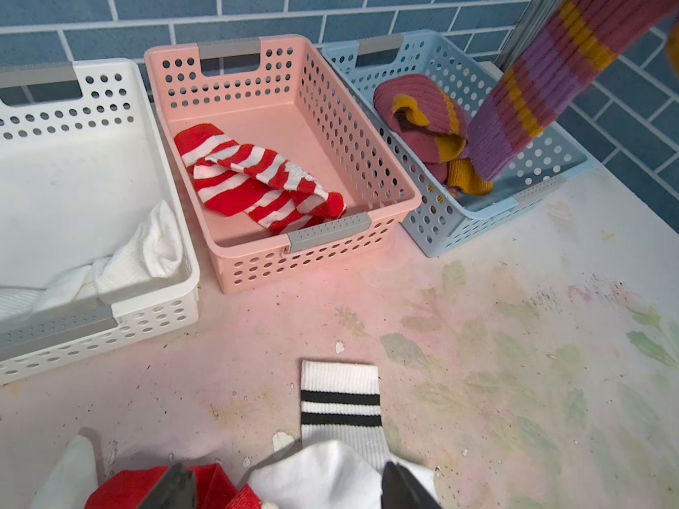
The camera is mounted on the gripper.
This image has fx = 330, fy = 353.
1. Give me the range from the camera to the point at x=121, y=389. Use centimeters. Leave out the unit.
25
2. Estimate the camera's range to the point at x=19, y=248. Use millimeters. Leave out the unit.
286
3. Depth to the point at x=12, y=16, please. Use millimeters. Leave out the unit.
325
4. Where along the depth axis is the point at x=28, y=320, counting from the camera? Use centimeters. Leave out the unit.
23
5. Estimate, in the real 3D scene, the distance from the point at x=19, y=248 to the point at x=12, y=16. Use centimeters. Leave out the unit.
24
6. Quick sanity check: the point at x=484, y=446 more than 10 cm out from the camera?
yes
